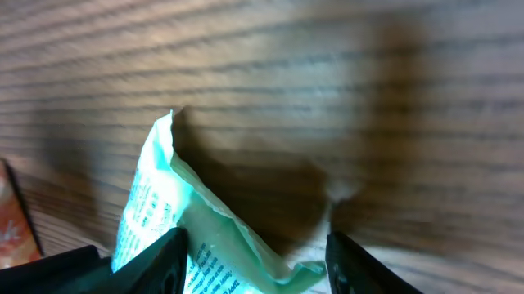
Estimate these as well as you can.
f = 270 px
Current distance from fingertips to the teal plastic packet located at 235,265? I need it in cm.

Roughly 1.2 cm.

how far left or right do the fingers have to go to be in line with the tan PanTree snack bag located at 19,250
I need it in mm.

150 mm left.

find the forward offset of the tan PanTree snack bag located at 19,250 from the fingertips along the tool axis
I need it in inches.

Roughly 1.9 in.

